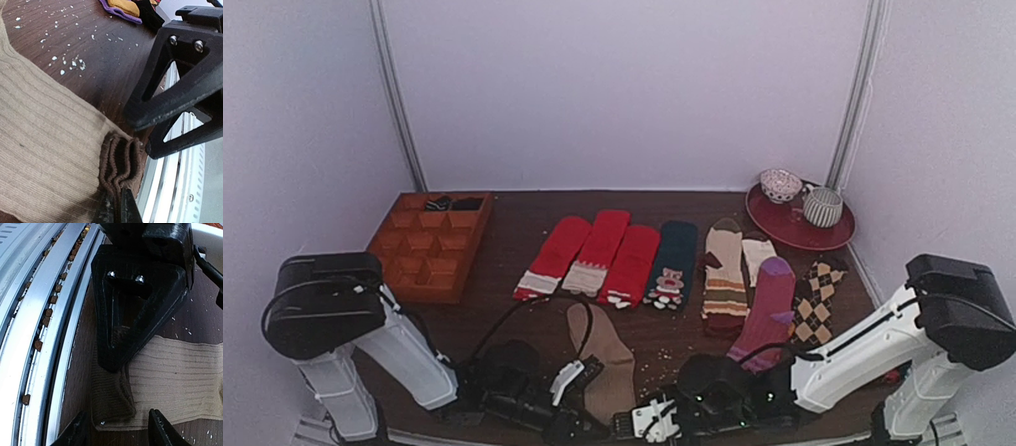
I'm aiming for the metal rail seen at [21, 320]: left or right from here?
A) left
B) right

A)

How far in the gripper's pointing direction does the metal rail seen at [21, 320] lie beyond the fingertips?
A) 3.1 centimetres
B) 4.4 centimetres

B)

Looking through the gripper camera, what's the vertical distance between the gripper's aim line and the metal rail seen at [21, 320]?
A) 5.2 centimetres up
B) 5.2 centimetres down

A)

